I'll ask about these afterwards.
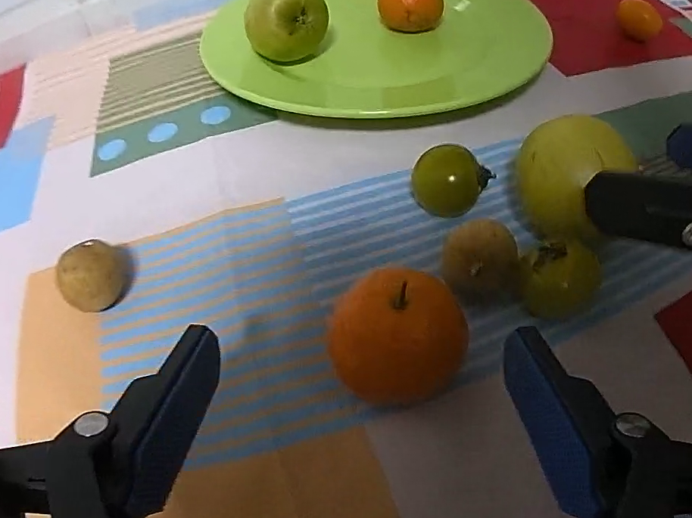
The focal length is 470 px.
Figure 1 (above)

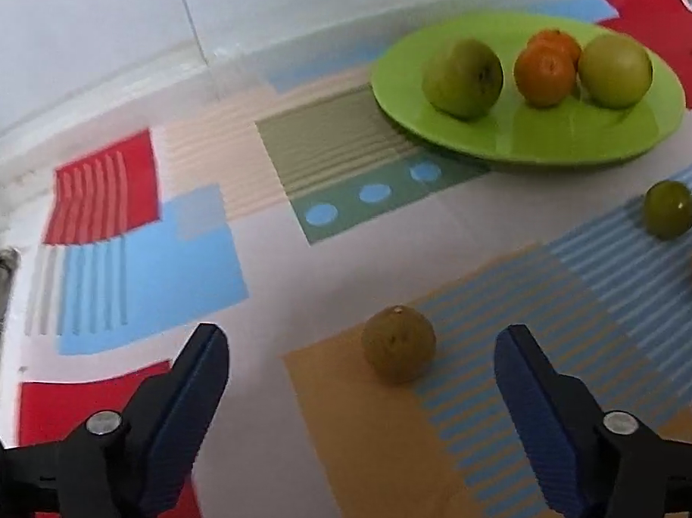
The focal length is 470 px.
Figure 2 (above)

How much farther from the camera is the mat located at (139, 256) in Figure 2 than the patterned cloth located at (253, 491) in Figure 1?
13 centimeters
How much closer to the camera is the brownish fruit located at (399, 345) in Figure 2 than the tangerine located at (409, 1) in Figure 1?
11 centimeters
